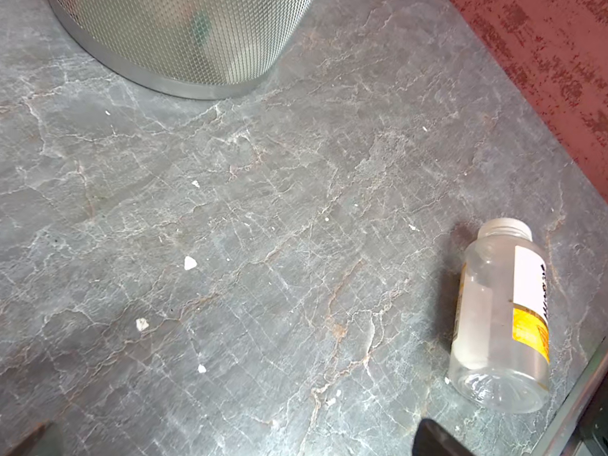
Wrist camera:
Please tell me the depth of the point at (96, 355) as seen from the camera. about 17.6 centimetres
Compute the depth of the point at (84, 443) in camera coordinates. about 15.8 centimetres
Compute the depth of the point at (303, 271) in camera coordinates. about 27.2 centimetres
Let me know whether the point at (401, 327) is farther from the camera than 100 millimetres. yep
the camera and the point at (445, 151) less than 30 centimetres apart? nope
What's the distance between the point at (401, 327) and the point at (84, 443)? about 23.2 centimetres
